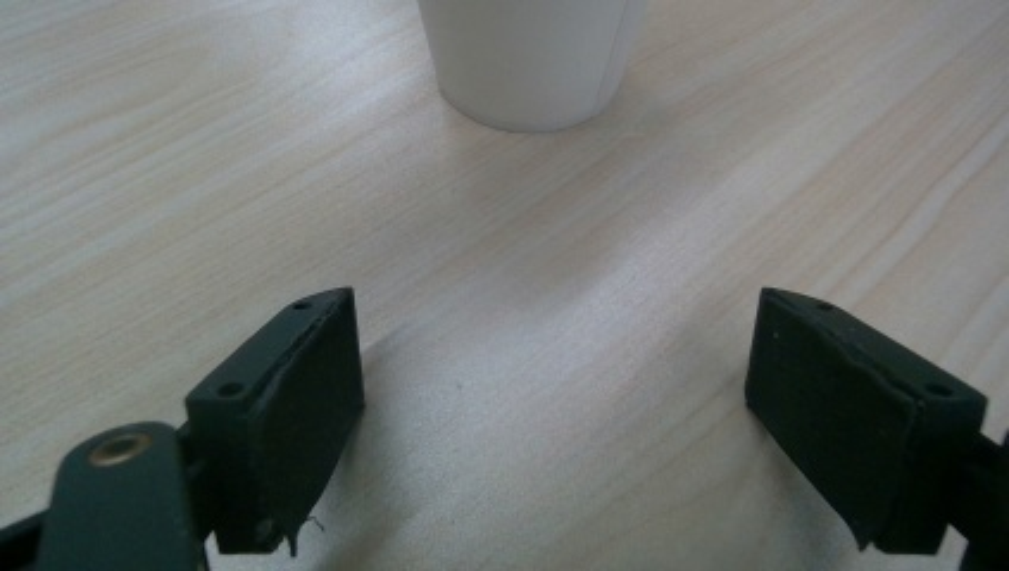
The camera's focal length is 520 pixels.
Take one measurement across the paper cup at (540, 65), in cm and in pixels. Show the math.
Physical size ≈ 5.0 cm
Opposite edges: (436, 65), (624, 65)
Size in the image = 624 - 436 = 188 px
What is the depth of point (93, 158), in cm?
13.8
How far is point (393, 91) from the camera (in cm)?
15.1
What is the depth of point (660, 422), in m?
0.108
